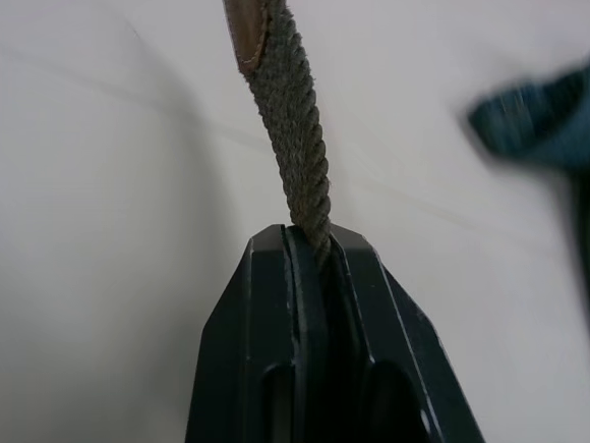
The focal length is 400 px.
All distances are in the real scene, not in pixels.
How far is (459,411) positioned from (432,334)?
1.1 cm

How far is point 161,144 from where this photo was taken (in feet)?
0.506

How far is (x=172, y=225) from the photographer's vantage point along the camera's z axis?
13.7 centimetres

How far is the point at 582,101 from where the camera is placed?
0.184 meters

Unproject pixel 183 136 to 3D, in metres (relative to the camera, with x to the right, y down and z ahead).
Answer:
(-0.044, -0.033, 0.157)

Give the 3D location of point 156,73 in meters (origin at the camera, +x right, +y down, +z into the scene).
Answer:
(-0.060, -0.063, 0.171)

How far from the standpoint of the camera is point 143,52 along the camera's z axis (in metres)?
0.176

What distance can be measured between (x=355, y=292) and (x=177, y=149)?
11.3 centimetres

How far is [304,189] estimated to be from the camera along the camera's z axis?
7.4 cm

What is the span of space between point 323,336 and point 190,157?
0.110m

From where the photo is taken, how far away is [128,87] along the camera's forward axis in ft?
0.546

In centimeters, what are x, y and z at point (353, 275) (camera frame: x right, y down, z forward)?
(0.9, 0.9, 6.5)

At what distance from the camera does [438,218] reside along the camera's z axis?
0.520 feet

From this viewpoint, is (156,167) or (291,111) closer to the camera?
(291,111)

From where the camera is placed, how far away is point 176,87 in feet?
0.551

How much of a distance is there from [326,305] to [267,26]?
6.1 cm

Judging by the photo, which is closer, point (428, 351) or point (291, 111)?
point (428, 351)

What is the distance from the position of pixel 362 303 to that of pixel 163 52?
160mm

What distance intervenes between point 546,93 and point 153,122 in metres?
0.185

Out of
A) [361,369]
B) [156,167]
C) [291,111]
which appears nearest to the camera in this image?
[361,369]

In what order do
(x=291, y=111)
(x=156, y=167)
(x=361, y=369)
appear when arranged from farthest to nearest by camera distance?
1. (x=156, y=167)
2. (x=291, y=111)
3. (x=361, y=369)

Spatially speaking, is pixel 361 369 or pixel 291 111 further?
pixel 291 111

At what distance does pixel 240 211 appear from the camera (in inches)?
5.63
